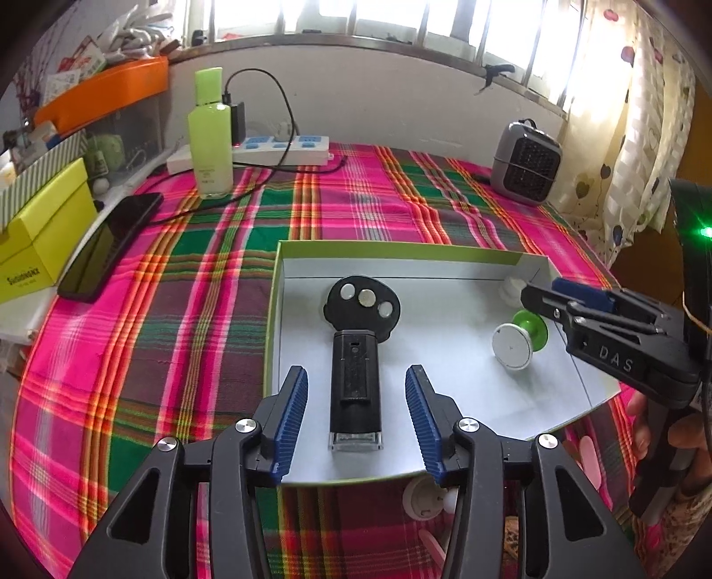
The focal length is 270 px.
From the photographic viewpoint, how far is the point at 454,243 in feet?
0.863

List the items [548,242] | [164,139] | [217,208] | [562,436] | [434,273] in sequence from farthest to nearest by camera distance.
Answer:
[164,139]
[548,242]
[217,208]
[434,273]
[562,436]

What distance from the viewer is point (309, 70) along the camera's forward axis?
0.380m

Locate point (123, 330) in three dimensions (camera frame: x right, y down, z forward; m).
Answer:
(-0.176, 0.021, 0.151)

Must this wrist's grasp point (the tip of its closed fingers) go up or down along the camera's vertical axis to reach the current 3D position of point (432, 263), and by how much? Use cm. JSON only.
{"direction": "up", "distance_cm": 6.5}

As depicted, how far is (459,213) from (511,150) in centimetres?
16.7

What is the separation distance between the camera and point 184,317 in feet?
0.553

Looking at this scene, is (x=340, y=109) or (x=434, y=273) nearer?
(x=434, y=273)

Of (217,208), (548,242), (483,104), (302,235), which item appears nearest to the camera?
(302,235)

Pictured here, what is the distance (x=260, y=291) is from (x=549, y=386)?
0.231m

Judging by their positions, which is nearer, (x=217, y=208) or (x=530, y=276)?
(x=530, y=276)

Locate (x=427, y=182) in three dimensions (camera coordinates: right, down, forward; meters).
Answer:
(0.105, -0.175, 0.362)

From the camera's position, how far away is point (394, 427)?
140mm

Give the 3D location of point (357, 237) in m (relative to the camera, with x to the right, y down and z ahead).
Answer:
(0.002, -0.060, 0.246)

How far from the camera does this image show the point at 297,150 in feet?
1.083

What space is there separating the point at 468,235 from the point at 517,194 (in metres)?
0.197

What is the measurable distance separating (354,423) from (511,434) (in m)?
0.106

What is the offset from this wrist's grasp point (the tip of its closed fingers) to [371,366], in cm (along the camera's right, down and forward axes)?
(0.8, -0.2, 1.0)

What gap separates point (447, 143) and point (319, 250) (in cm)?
52.0

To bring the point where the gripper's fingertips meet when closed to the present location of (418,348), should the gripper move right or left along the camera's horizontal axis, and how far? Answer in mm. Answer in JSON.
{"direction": "right", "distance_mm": 41}

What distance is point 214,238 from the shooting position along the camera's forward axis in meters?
0.226

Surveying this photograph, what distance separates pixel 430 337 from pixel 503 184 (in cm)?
33.5

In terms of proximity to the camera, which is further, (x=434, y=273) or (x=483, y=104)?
(x=483, y=104)

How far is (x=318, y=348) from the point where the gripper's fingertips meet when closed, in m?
0.043

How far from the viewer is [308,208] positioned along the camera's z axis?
0.269 meters

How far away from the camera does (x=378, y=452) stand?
0.130m

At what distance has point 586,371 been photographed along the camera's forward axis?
0.539ft
